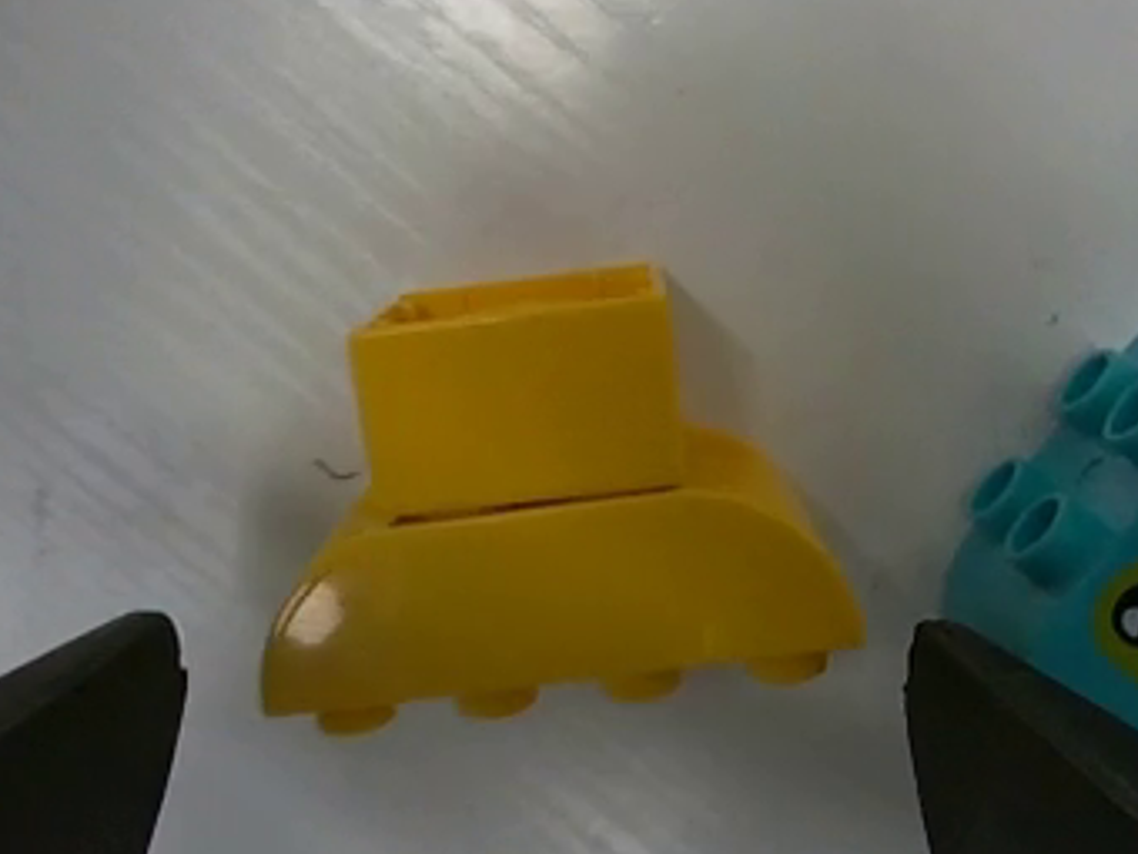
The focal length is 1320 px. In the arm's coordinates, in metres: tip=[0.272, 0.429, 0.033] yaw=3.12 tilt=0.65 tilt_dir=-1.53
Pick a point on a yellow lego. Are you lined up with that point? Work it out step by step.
Yellow lego: pixel (547, 507)
Spot straight below the gripper: (537, 648)
Error right in the image ≈ 0.003 m
Error up in the image ≈ 0.019 m
Image right, in the arm's axes = (cos(yaw), sin(yaw)) = (cos(3.12), sin(3.12)) = (-1.000, 0.022)
Image up, in the arm's axes = (-sin(yaw), cos(yaw)) = (-0.022, -1.000)
Move = error right × image right + error up × image up = 0.003 × (-1.000, 0.022) + 0.019 × (-0.022, -1.000) = (-0.003, -0.019) m
New position = tip + move = (0.272, 0.429) + (-0.003, -0.019) = (0.269, 0.410) m
Distance to move = √((-0.003)² + (-0.019)²) = 0.019 m
Lined up (within 0.02 m)? 0.019 < 0.02, so yes
